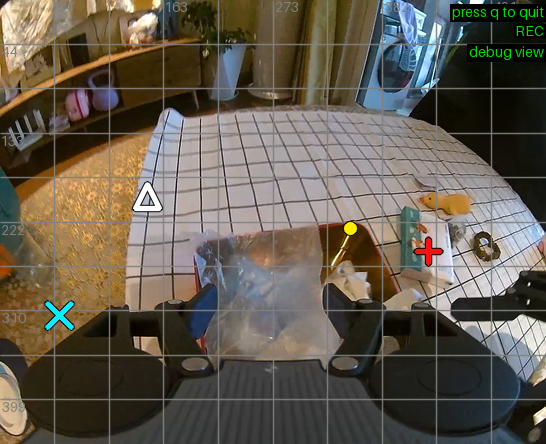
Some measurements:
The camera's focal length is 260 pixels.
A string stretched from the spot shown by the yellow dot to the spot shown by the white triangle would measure 280 millimeters.
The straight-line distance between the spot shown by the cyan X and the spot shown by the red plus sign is 489 millimeters.
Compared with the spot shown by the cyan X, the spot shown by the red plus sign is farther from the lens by 79 millimeters.
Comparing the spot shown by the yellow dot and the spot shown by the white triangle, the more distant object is the spot shown by the white triangle.
